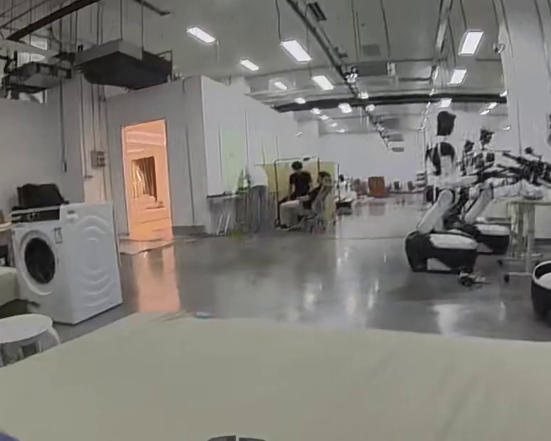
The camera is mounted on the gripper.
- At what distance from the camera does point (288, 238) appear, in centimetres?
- 706.3 cm from the camera.
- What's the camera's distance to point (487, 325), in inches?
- It's roughly 93.6 in from the lens.
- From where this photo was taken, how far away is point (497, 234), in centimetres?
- It's 451.8 cm away.
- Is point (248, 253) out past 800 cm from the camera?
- nope
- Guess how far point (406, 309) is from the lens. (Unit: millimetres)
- Its depth is about 2842 mm.
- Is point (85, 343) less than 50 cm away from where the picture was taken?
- nope
